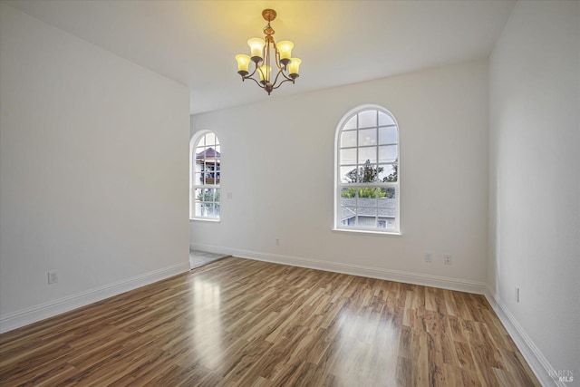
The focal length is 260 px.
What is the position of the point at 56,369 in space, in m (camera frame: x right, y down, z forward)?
(-1.60, 1.20, 1.81)

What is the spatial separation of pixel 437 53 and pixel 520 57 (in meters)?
1.04

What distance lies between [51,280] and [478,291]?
4.61 meters

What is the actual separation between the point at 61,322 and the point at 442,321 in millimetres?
3560

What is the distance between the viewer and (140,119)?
3.38m

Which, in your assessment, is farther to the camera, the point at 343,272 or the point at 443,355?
the point at 343,272

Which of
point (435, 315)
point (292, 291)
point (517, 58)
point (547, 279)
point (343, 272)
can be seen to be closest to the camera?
point (547, 279)

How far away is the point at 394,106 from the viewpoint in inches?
143

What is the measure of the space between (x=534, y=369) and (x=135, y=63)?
15.7ft

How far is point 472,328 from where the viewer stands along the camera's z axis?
7.74 feet

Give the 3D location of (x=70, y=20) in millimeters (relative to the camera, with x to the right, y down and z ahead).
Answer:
(-2060, -1623, 2484)

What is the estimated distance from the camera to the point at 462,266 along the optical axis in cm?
325

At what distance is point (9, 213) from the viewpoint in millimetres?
2305

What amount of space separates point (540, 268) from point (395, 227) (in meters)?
1.95

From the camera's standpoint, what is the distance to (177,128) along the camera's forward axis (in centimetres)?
388

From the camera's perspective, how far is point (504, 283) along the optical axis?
253cm

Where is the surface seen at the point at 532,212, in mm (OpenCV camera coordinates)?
(1757, 138, 1921)

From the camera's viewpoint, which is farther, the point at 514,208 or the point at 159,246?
the point at 159,246

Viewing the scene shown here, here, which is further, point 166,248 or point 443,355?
point 166,248

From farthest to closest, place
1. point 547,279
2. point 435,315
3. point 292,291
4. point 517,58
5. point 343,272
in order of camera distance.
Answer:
point 343,272
point 292,291
point 435,315
point 517,58
point 547,279

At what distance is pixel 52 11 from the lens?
2350 mm

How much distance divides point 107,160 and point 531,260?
4.11m

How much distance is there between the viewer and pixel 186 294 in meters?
3.14
